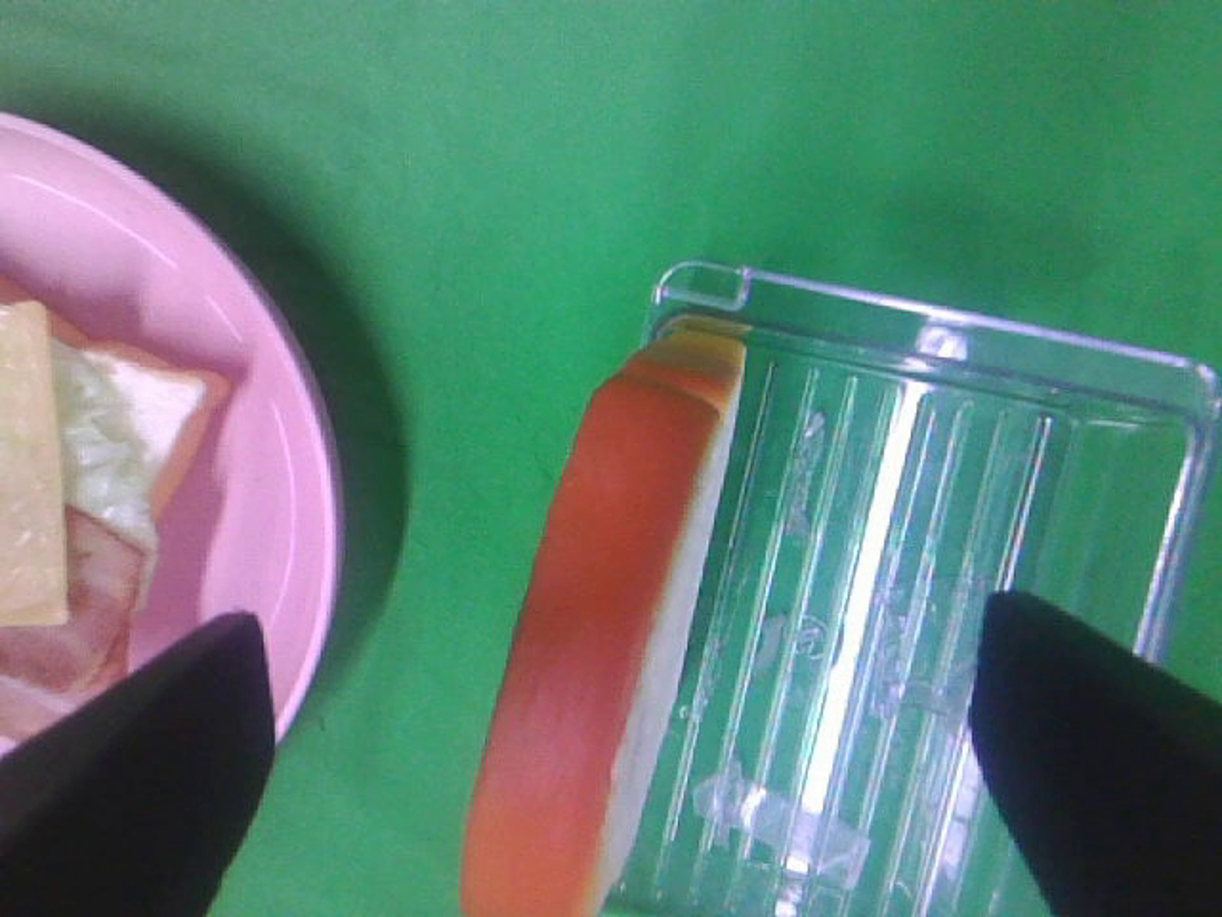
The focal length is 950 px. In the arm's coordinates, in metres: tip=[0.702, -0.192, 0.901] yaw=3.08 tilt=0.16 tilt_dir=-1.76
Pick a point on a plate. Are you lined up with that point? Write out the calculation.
Plate: pixel (96, 239)
Where the gripper would land: (606, 608)
Gap right in the picture ≈ -0.133 m
Gap up in the picture ≈ 0.049 m
Picture right, in the arm's axes = (cos(yaw), sin(yaw)) = (cos(3.08), sin(3.08)) = (-0.998, 0.062)
Picture up, in the arm's axes = (-sin(yaw), cos(yaw)) = (-0.062, -0.998)
Move = gap right · picture right + gap up · picture up = -0.133 · (-0.998, 0.062) + 0.049 · (-0.062, -0.998) = (0.130, -0.057) m
Goal = tip + move = (0.702, -0.192) + (0.130, -0.057) = (0.832, -0.249) m
Distance to move = √(0.130² + (-0.057)²) = 0.142 m
Lined up (within 0.02 m)? 0.142 ≥ 0.02, so no
